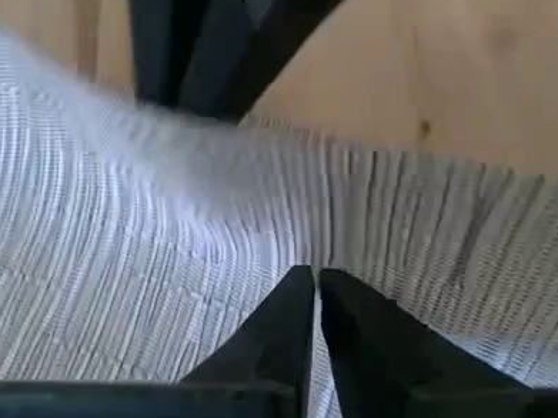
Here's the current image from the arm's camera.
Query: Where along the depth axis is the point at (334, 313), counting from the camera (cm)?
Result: It's about 8.9 centimeters away.
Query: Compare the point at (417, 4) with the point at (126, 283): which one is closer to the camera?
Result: Pretty sure it's the point at (126, 283).
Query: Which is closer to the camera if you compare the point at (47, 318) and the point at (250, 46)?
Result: That would be the point at (250, 46).
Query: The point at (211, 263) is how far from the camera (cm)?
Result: Looks like 14.6 centimeters.
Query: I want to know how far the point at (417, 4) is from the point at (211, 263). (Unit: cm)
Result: Close to 15.9 centimeters.
